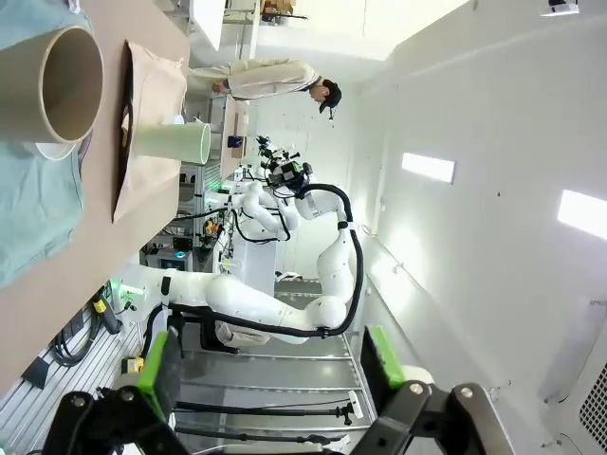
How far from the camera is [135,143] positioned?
0.661m

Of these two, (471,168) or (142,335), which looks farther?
(471,168)

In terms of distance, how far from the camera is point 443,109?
2.656 metres

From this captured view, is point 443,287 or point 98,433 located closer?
point 98,433

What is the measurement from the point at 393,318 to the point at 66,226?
3.723 metres

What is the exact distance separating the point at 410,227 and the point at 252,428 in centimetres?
271.8

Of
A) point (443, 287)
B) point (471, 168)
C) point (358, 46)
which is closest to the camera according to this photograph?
point (471, 168)

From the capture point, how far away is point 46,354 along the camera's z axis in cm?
56.8

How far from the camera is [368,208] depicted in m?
4.844

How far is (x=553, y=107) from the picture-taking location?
1.381 m

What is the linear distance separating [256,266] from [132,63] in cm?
215.3

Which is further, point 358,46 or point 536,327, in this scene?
point 358,46

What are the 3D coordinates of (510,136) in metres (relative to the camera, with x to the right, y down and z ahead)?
(1.338, -0.617, 1.802)

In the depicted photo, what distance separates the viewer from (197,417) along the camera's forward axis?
3.333 m

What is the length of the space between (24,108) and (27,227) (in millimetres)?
238

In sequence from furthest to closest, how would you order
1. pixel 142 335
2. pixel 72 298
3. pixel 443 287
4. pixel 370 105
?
pixel 370 105 > pixel 443 287 > pixel 142 335 > pixel 72 298

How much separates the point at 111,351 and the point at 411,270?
3.004 meters

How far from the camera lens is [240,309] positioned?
975mm

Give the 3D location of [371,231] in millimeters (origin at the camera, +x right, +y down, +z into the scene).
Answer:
(1040, -42, 4710)

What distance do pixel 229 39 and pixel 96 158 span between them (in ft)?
11.659

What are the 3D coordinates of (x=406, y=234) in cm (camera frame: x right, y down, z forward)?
(116.6, -0.2, 353.1)

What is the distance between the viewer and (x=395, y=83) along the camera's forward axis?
12.222 ft

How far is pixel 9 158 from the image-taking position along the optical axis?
286 millimetres
